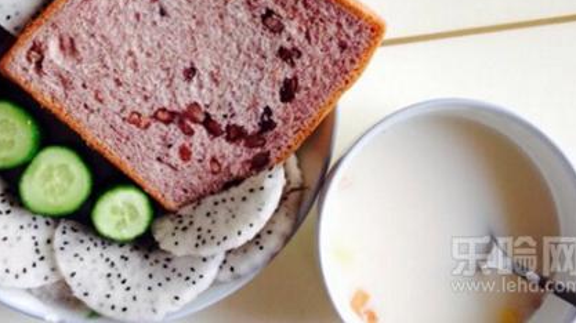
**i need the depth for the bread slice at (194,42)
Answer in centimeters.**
59.2 centimeters

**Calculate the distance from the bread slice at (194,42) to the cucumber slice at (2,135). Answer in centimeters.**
8.5 centimeters

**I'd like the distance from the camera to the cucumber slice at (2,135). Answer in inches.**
23.3 inches

